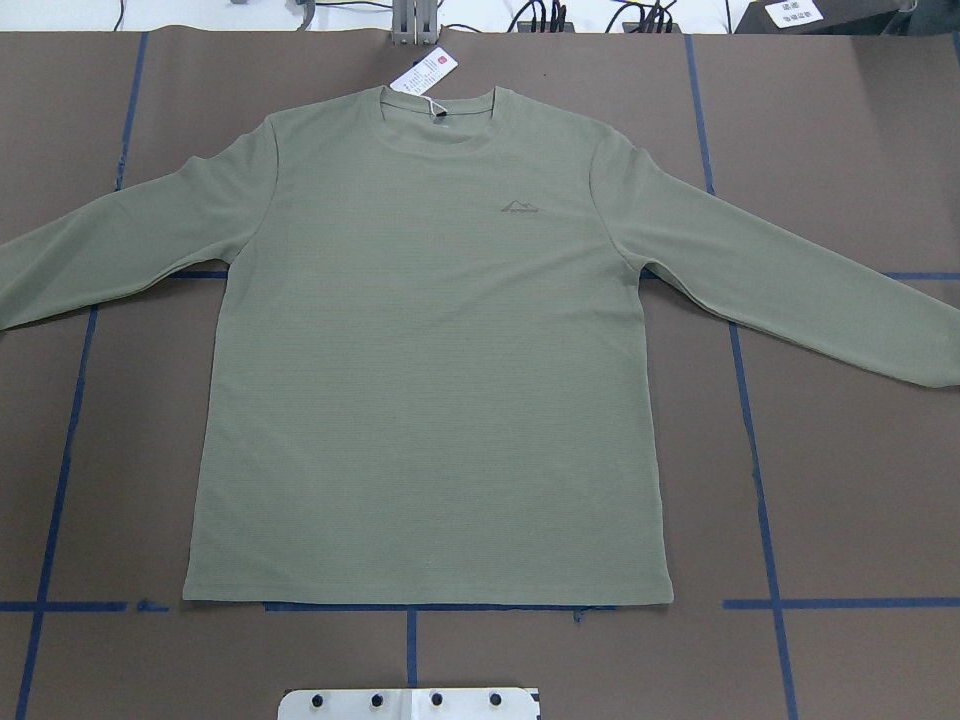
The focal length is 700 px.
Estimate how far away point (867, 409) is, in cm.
84.2
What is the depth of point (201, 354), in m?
0.857
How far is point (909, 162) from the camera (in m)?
0.973
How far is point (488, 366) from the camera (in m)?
0.854
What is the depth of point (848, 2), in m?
1.131
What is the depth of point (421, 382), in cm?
84.5
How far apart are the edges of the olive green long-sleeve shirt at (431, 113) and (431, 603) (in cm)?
64.8
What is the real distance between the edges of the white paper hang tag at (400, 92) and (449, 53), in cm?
9.9
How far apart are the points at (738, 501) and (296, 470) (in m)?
0.506
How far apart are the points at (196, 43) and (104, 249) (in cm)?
35.3
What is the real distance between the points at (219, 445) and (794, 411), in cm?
68.3
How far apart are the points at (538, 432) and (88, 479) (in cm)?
52.1
